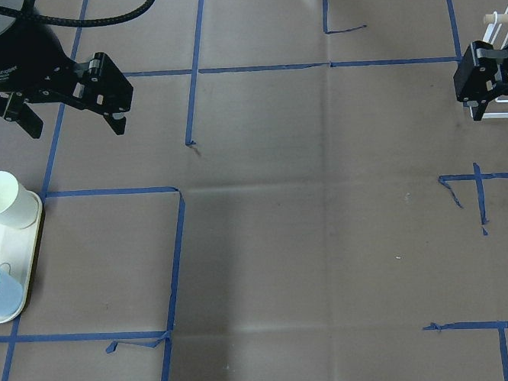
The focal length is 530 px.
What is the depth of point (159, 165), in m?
0.91
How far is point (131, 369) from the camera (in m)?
0.78
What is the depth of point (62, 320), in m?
0.81
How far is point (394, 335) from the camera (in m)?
0.78
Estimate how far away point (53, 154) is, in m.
0.94
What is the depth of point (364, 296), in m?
0.80
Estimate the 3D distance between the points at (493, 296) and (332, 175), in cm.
31.5
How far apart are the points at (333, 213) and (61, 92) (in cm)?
47.2
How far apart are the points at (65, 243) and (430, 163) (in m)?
0.61
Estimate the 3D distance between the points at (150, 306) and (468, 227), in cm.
50.8
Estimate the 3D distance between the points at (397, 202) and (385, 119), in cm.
15.8
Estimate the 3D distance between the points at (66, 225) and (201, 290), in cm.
25.8
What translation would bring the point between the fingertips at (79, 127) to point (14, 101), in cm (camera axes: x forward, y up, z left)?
-7.2, 1.6, 2.9
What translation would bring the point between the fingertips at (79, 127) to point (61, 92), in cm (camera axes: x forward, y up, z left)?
-8.2, 2.3, -2.0
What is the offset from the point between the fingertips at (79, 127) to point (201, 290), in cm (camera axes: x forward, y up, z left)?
25.1, -22.1, -7.7
